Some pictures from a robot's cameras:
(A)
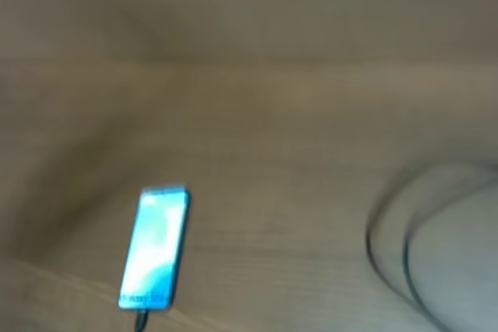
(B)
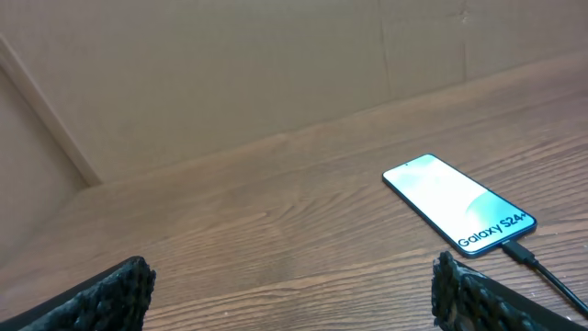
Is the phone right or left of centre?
Right.
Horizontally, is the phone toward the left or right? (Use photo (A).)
Left.
